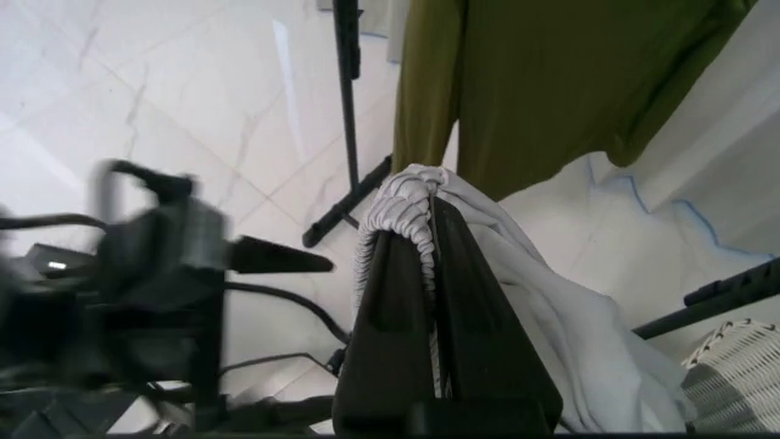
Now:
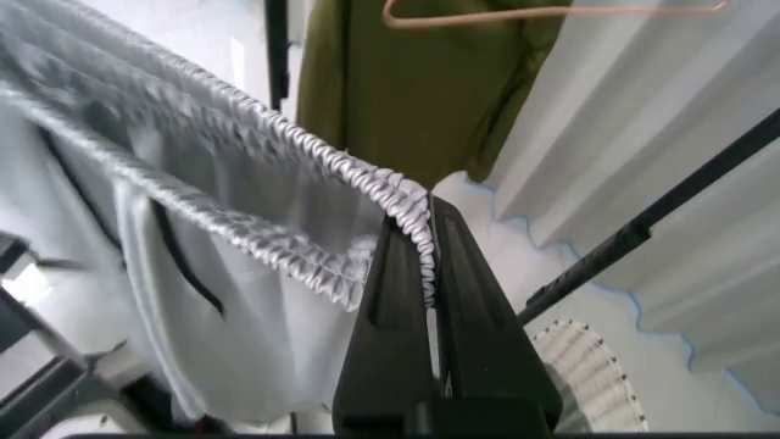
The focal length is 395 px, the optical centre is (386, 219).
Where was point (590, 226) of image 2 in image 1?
[721, 182]
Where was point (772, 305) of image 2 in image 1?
out of view
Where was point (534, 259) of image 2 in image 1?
[646, 226]
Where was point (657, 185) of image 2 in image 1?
out of view
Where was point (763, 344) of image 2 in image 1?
out of view
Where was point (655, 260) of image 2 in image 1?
out of view
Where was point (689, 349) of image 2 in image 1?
out of view
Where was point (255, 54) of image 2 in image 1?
[302, 29]
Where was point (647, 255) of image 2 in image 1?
out of view
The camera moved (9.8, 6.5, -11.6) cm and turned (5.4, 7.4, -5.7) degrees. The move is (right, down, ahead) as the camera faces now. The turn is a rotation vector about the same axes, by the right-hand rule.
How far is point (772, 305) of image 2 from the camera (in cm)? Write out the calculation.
Same point in image 1: out of view, so can't triangulate
Estimated depth ~ 99.8 cm
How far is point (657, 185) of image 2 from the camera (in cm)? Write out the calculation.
Same point in image 1: out of view, so can't triangulate
Estimated depth ~ 103.8 cm
